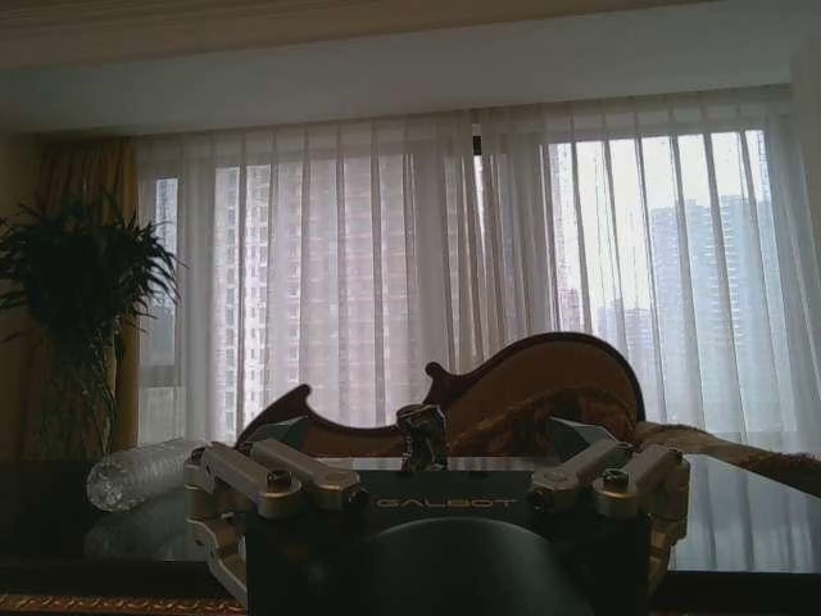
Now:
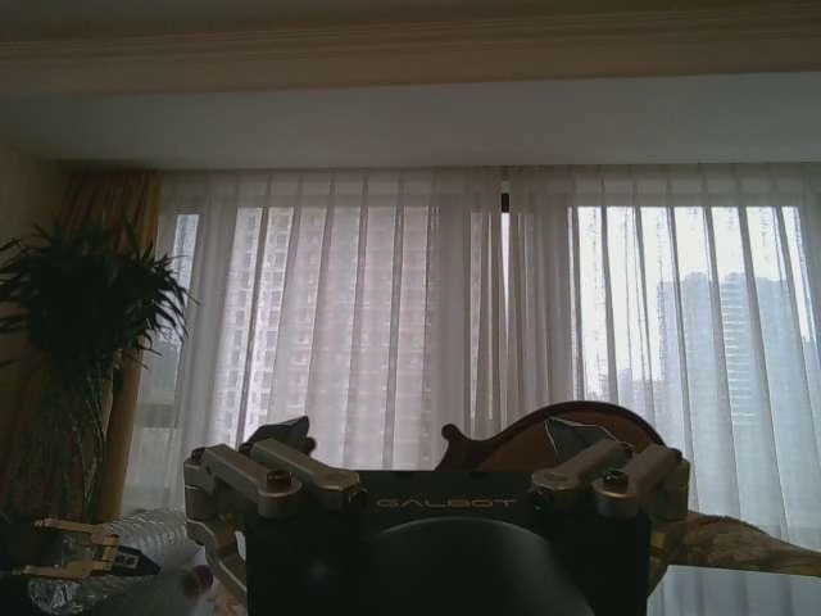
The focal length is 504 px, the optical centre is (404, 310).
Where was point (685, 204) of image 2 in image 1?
[652, 135]
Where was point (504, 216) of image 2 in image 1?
[477, 159]
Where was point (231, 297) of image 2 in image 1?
[219, 257]
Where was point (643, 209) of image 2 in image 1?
[612, 143]
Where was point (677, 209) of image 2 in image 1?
[645, 141]
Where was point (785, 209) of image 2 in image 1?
[749, 134]
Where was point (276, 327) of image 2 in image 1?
[265, 284]
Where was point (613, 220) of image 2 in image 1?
[583, 155]
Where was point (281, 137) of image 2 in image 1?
[250, 96]
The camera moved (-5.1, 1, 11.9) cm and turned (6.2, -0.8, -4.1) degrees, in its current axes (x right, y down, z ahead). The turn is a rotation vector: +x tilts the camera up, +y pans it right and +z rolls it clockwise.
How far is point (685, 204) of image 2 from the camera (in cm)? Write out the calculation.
Same point in image 1: (652, 135)
Lens distortion: small
Without the rotation = (652, 135) rotated by (-6.2, 0.8, 4.1) degrees = (663, 211)
Shift in x = 663 − 685 = -22 px
Pixels from centre = 663 − 404 = 259 px
Depth = (focal length × move right − pixels from centre × move ahead) / shift = (504 × (-5.1) − 259 × 11.9) / (-22) = (-2570.4 − 3082.1) / (-22) = -5652.5 / (-22) = 256.9 cm
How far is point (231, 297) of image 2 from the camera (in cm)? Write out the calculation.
Same point in image 1: (219, 257)
Lens distortion: small
Without the rotation = (219, 257) rotated by (-6.2, 0.8, 4.1) degrees = (230, 299)
Shift in y = 299 − 297 = 2 px, too small to triangulate
Depth by eye ≈ 272.4 cm
